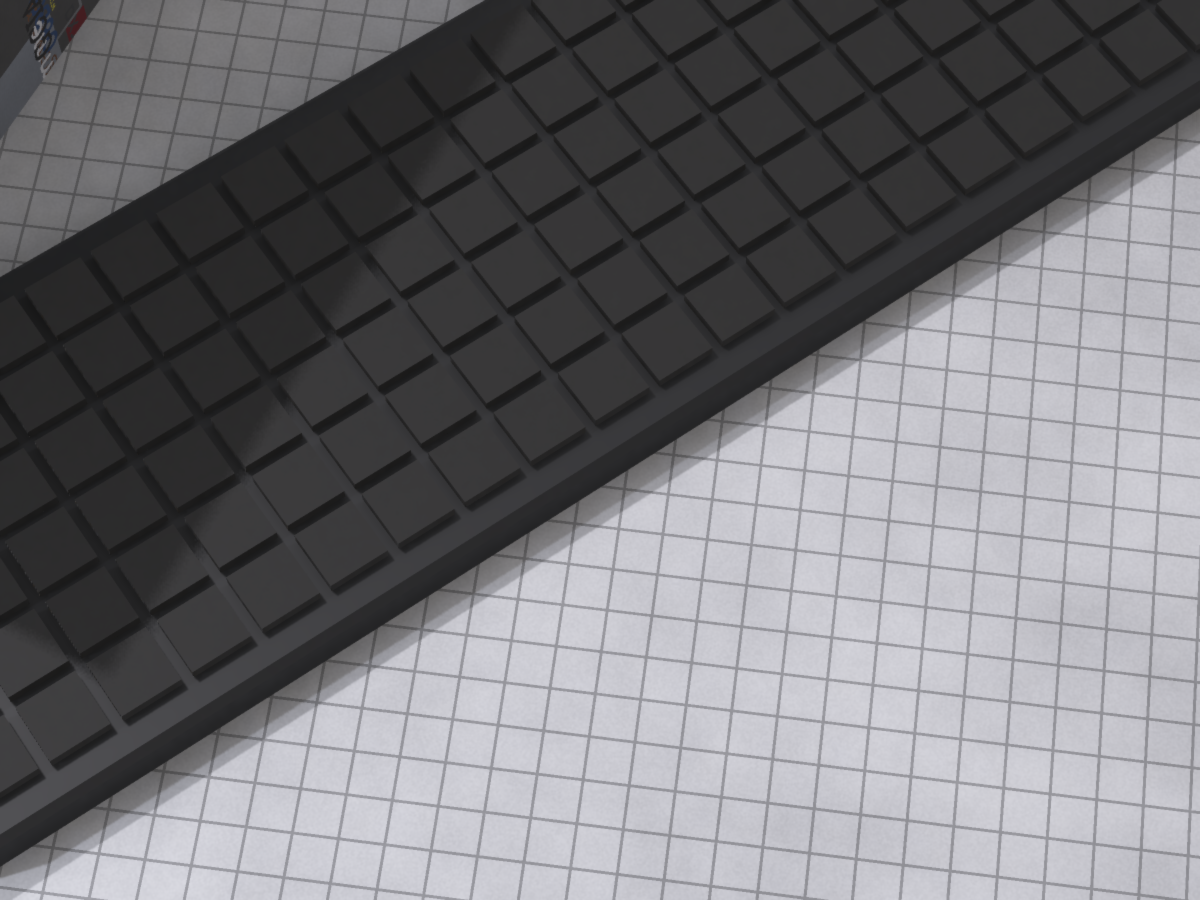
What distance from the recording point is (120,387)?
692 millimetres

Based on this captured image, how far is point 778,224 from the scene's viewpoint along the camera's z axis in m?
0.71

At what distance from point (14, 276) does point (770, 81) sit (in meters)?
0.20

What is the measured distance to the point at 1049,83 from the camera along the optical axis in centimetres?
72.9

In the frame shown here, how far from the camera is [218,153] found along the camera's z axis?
0.72m

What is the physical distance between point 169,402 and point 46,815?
0.347 feet

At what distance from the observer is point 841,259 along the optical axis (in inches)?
27.75

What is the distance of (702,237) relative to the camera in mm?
707

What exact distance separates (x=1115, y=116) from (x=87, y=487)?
10.89 inches

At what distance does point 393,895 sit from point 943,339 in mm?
198

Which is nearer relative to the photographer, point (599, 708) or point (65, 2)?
point (599, 708)

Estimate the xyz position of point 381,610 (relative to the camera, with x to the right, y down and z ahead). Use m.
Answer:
(-0.052, 0.038, 0.670)

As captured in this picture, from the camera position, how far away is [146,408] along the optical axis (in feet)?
2.25

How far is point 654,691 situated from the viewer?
2.204 feet

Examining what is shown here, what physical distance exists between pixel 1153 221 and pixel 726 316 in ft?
0.39

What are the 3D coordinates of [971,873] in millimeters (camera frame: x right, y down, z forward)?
(86, 98, 652)

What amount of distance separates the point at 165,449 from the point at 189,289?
4.4 centimetres

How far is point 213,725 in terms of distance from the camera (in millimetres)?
662

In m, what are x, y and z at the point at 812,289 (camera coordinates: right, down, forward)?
(0.053, -0.040, 0.703)

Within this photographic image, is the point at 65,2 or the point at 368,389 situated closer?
the point at 368,389
